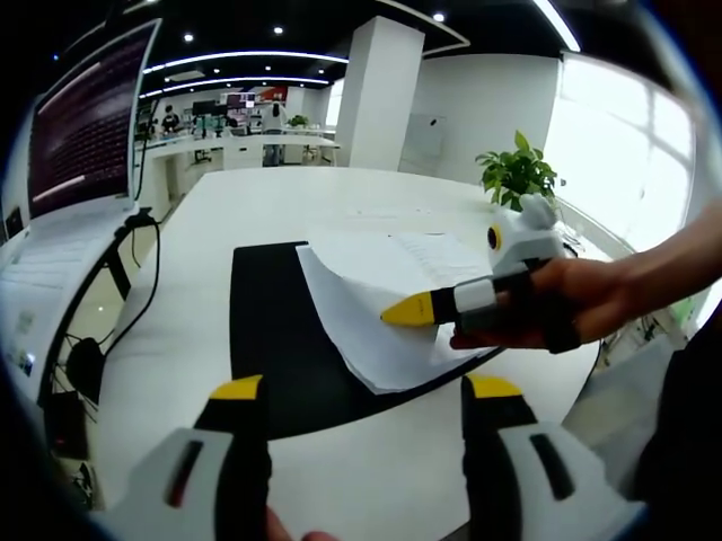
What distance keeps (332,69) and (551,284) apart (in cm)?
764.8

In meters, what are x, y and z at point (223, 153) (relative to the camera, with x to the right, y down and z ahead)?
(-1.318, -1.102, 1.760)

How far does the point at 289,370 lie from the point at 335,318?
8.9 centimetres

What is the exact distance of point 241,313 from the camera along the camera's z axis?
0.864 ft

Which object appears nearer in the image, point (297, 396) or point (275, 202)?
point (297, 396)

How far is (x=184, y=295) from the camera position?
0.26 meters

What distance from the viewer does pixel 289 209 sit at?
0.55 m

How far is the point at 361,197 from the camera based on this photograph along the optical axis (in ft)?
2.31

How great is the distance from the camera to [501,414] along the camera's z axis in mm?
62

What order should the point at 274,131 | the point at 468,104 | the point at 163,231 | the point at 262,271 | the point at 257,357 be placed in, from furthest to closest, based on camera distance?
the point at 274,131 > the point at 468,104 > the point at 163,231 > the point at 262,271 > the point at 257,357

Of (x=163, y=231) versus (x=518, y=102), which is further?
(x=518, y=102)

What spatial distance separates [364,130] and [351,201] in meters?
2.41

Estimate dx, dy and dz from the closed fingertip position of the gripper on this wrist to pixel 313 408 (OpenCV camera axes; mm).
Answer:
(-50, 68, 73)

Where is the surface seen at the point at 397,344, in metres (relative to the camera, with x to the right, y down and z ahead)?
(0.039, 0.085, 0.263)

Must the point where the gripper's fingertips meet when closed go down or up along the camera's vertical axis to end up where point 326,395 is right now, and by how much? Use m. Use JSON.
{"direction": "down", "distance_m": 0.060}

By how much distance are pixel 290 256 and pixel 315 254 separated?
0.04 m

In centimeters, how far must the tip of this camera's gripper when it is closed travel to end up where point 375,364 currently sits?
12.7

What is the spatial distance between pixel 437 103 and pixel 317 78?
189.86 inches

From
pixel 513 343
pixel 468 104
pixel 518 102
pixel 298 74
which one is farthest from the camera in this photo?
pixel 298 74

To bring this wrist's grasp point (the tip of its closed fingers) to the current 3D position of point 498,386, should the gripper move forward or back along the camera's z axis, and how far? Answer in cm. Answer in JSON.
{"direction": "back", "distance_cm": 3.1}

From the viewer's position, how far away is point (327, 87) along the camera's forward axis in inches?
223.50

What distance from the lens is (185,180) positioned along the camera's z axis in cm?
279.3

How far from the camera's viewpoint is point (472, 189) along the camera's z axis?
1.30 m

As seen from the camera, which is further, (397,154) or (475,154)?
(397,154)

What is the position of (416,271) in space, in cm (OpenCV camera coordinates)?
(8.8, 0.1, 39.0)

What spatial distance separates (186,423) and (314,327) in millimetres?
183

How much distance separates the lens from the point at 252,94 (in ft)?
11.40
